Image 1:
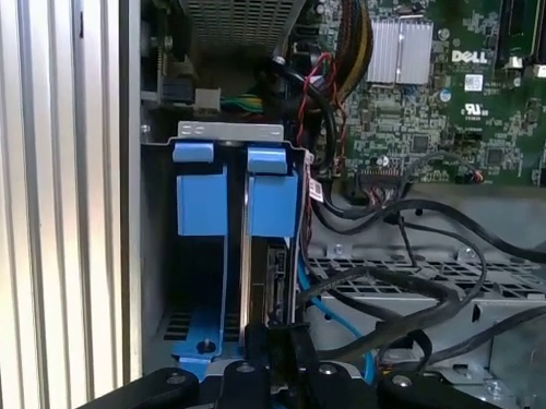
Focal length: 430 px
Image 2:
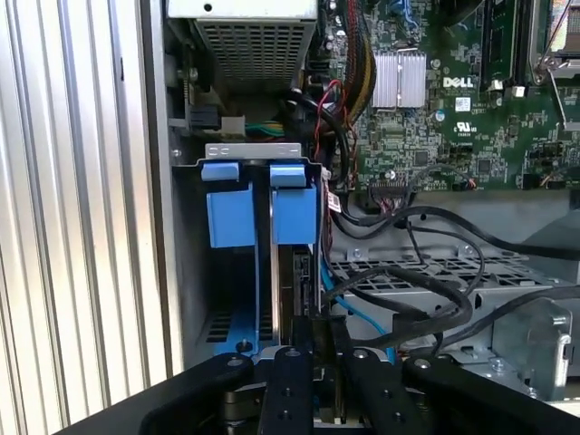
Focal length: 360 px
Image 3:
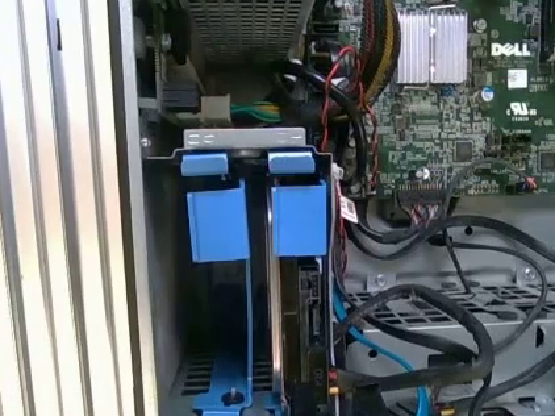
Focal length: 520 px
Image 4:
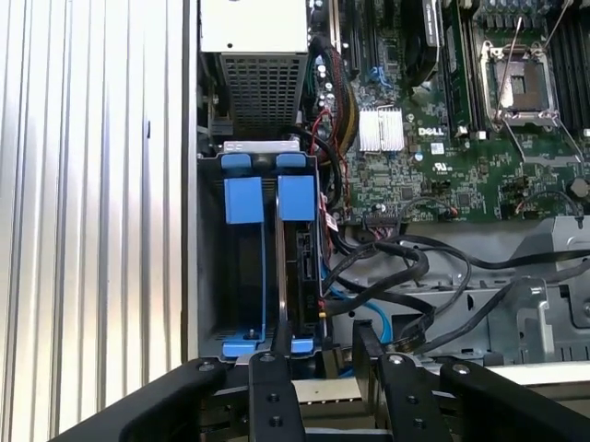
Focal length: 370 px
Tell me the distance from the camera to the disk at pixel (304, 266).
Around 208 millimetres
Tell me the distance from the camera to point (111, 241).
Around 351 millimetres
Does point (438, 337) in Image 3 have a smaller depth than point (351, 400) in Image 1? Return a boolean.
False
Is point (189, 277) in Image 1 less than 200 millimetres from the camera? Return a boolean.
False
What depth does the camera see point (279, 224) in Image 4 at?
Around 211 millimetres
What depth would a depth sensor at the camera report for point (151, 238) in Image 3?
Around 191 millimetres
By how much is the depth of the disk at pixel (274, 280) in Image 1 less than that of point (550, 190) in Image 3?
145 millimetres
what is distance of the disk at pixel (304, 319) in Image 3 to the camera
Around 199 millimetres
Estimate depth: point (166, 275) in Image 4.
Around 354 millimetres
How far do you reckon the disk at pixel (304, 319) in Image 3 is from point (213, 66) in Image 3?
Around 178 millimetres
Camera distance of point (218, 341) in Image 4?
Around 205 millimetres
